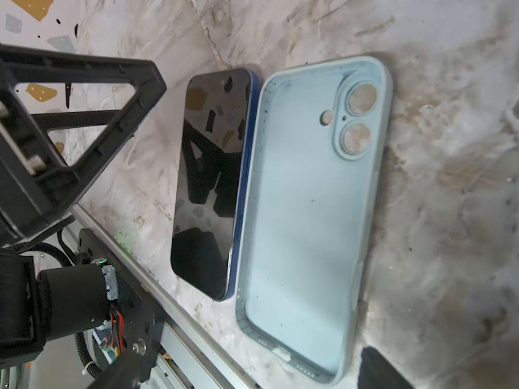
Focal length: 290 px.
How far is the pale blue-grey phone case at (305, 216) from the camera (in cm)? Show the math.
Physical size ≈ 15.5 cm
Edges: (283, 359), (331, 61)
Apparent size = √((331 - 283)² + (359 - 61)²) = 302 px
Distance = focal length × physical size / apparent size = 290 × 15.5 / 302 = 14.9 cm
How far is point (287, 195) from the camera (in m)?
0.168
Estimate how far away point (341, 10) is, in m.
0.148
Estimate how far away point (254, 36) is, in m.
0.189
